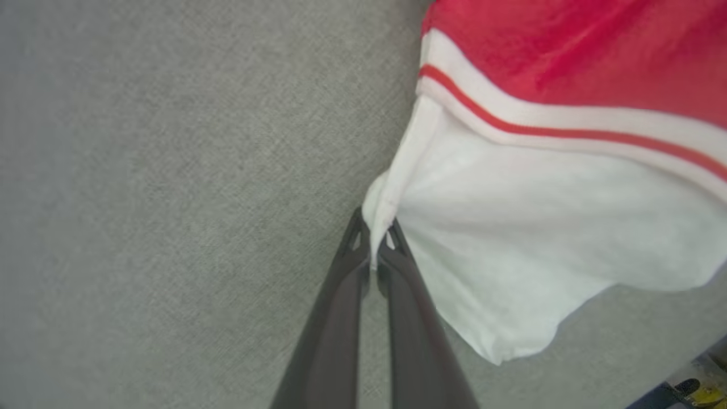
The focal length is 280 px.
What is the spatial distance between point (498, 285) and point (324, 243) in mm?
82

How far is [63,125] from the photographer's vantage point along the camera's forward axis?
139 millimetres

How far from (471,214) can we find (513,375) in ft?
0.300

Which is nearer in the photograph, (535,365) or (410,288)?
(410,288)

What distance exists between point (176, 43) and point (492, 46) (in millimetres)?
136

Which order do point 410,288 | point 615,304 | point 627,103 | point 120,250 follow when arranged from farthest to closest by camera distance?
point 120,250, point 615,304, point 627,103, point 410,288

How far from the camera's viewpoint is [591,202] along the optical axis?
4.26 inches

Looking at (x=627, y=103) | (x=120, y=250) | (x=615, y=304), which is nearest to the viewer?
(x=627, y=103)

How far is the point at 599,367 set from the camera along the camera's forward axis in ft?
0.434

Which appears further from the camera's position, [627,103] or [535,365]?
[535,365]

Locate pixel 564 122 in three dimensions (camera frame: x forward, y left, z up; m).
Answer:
(0.108, -0.080, 0.029)

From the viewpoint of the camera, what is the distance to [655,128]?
0.101m

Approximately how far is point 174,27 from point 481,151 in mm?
146

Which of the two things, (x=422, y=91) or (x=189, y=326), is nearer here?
(x=422, y=91)

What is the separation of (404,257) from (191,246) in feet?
0.372

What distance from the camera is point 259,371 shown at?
147mm

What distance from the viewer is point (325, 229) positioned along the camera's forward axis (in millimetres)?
127

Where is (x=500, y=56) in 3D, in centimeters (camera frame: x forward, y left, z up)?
(10.6, -5.3, 5.4)

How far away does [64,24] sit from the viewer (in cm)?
13.2

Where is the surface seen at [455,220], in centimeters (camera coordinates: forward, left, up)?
(11.6, -3.9, -1.0)

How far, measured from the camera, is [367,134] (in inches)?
4.61

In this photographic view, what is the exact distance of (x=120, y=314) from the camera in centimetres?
15.3
